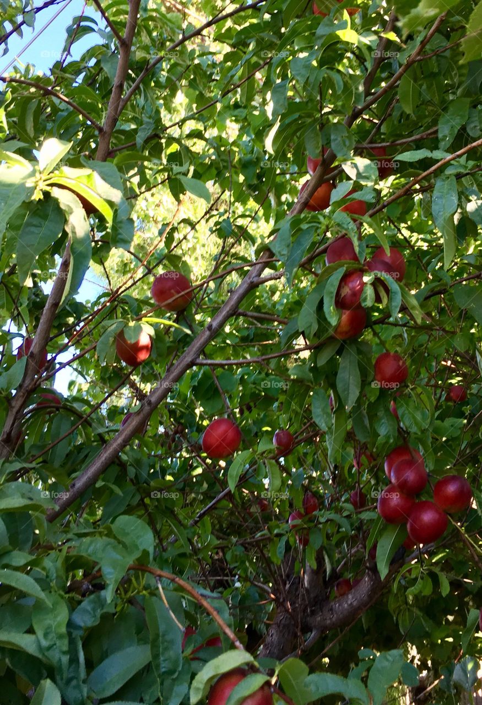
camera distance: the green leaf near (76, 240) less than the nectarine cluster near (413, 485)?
Yep.

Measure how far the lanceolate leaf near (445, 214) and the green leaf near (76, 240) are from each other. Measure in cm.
About 48.0 centimeters.

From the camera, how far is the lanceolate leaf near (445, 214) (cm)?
About 134.2 centimeters.

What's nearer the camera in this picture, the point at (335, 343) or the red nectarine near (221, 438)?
The point at (335, 343).

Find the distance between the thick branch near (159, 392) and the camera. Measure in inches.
About 62.1 inches.

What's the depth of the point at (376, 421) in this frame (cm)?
About 154.3 centimeters.

